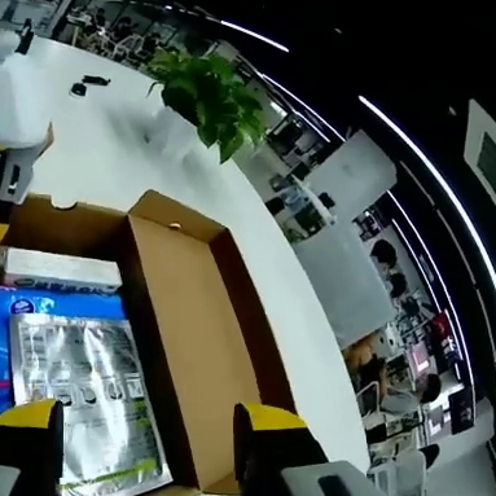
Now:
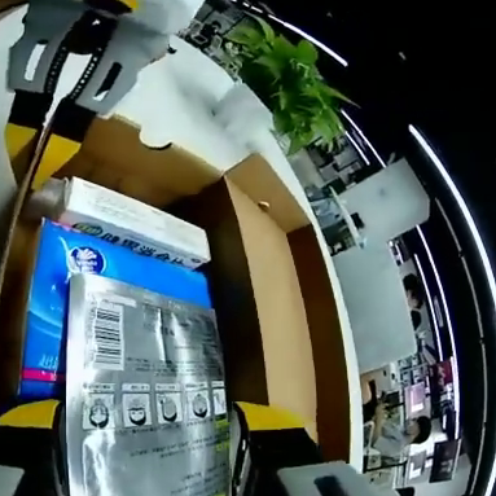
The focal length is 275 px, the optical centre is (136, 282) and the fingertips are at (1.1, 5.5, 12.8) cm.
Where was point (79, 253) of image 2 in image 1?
[16, 304]
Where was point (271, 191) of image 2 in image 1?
[176, 214]
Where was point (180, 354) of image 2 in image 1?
[94, 356]
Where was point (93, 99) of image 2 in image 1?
[8, 193]
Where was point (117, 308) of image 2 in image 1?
[41, 332]
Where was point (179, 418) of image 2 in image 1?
[98, 401]
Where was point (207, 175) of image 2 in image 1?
[114, 217]
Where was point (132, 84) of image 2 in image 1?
[31, 176]
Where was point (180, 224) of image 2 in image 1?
[93, 263]
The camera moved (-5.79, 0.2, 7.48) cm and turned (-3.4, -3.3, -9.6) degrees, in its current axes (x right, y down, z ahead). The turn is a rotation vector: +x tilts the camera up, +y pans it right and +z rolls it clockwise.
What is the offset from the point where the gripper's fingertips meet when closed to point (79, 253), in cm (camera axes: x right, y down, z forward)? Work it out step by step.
Same point in image 1: (16, 304)
Lens distortion: too large to triangulate
Estimated depth ≈ 15.6 cm
Right of the camera = (x − centre x) × depth / focal length = (79 − 136) × 15.6 / 275 = -3.2 cm
Down from the camera = (y − centre y) × depth / focal length = (253 − 282) × 15.6 / 275 = -1.6 cm
From the fingertips = (right, down, depth) − fingertips = (-3.2, -1.6, 15.6) − (1.1, 5.5, 12.8) = (-4.3, -7.1, 2.8) cm
Is that point where the fingertips would close? no
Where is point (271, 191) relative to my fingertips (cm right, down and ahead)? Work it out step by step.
Same point in image 1: (176, 214)
Lens distortion: too large to triangulate
Estimated depth ≈ 24.7 cm
Right of the camera ≈ 13.8 cm
Down from the camera ≈ -9.5 cm
From the fingertips = (right, down, depth) − fingertips = (13.8, -9.5, 24.7) − (1.1, 5.5, 12.8) = (12.7, -15.0, 11.9) cm
Is that point where the fingertips would close? no
